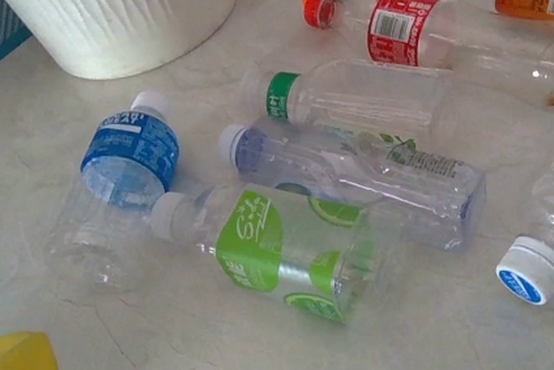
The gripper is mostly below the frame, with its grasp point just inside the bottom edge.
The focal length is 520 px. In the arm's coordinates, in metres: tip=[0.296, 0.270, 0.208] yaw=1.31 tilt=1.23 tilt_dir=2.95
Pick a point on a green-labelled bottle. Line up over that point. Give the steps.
Green-labelled bottle: at (276, 246)
Spot straight below the gripper: below the picture
Gap right in the picture: about -0.044 m
Gap up in the picture: about 0.120 m
Picture right, in the arm's axes = (cos(yaw), sin(yaw)) = (cos(1.31), sin(1.31)) = (0.258, 0.966)
Picture up, in the arm's axes = (-sin(yaw), cos(yaw)) = (-0.966, 0.258)
Move = gap right * picture right + gap up * picture up = -0.044 * (0.258, 0.966) + 0.120 * (-0.966, 0.258) = (-0.127, -0.012) m
Target = tip + move = (0.296, 0.270) + (-0.127, -0.012) = (0.169, 0.258) m
Distance to move = sqrt((-0.127)^2 + (-0.012)^2) = 0.128 m
Lined up before moving (within 0.02 m)? 0.128 >= 0.02, so no
